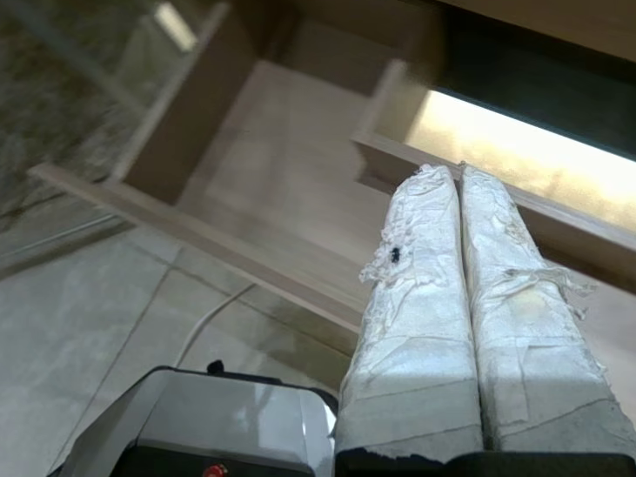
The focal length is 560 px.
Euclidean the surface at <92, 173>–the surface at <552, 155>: 89.8 centimeters
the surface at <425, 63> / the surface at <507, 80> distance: 15.3 centimeters
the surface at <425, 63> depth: 72.5 centimeters
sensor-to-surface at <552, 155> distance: 74.1 centimeters
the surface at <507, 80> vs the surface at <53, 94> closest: the surface at <507, 80>
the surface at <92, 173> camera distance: 120.1 centimeters
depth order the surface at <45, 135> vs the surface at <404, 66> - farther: the surface at <45, 135>
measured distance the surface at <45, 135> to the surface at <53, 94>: 9.9 centimeters
